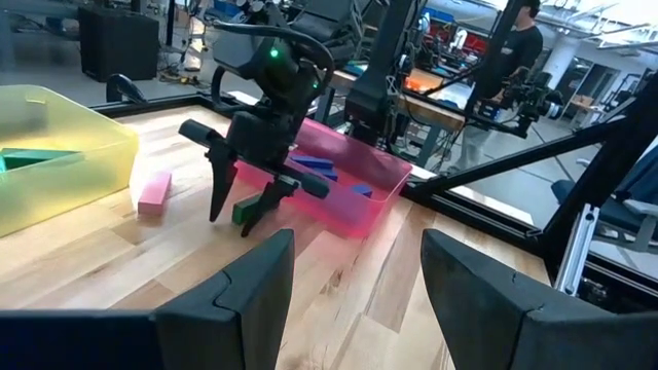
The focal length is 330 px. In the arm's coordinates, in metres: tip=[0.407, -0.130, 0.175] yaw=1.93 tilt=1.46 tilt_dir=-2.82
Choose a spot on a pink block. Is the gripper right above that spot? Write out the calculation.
Pink block: at (154, 192)
Going straight down, the gripper lands: below the image
Gap right in the image ~ -0.177 m
Gap up in the image ~ 0.258 m
Image right, in the arm's axes = (cos(yaw), sin(yaw)) = (cos(1.93), sin(1.93)) = (-0.352, 0.936)
Image up, in the arm's axes = (-sin(yaw), cos(yaw)) = (-0.936, -0.352)
Move = gap right * image right + gap up * image up = -0.177 * (-0.352, 0.936) + 0.258 * (-0.936, -0.352) = (-0.179, -0.256) m
Goal = tip + move = (0.407, -0.130) + (-0.179, -0.256) = (0.228, -0.386) m
Distance to move = sqrt((-0.179)**2 + (-0.256)**2) = 0.312 m
Lined up (within 0.02 m)? 0.312 >= 0.02, so no
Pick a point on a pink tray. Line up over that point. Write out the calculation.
Pink tray: at (354, 200)
Going straight down, the gripper lands: below the image
Gap right in the image ~ 0.057 m
Gap up in the image ~ 0.284 m
Image right, in the arm's axes = (cos(yaw), sin(yaw)) = (cos(1.93), sin(1.93)) = (-0.352, 0.936)
Image up, in the arm's axes = (-sin(yaw), cos(yaw)) = (-0.936, -0.352)
Move = gap right * image right + gap up * image up = 0.057 * (-0.352, 0.936) + 0.284 * (-0.936, -0.352) = (-0.286, -0.047) m
Goal = tip + move = (0.407, -0.130) + (-0.286, -0.047) = (0.121, -0.177) m
Distance to move = sqrt((-0.286)**2 + (-0.047)**2) = 0.290 m
Lined up to begin with (within 0.02 m)? 0.290 >= 0.02, so no
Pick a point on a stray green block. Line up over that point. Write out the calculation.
Stray green block: at (245, 212)
Going straight down, the gripper lands: below the image
Gap right in the image ~ -0.069 m
Gap up in the image ~ 0.259 m
Image right, in the arm's axes = (cos(yaw), sin(yaw)) = (cos(1.93), sin(1.93)) = (-0.352, 0.936)
Image up, in the arm's axes = (-sin(yaw), cos(yaw)) = (-0.936, -0.352)
Move = gap right * image right + gap up * image up = -0.069 * (-0.352, 0.936) + 0.259 * (-0.936, -0.352) = (-0.218, -0.156) m
Goal = tip + move = (0.407, -0.130) + (-0.218, -0.156) = (0.189, -0.286) m
Distance to move = sqrt((-0.218)**2 + (-0.156)**2) = 0.268 m
Lined up to begin with (within 0.02 m)? 0.268 >= 0.02, so no
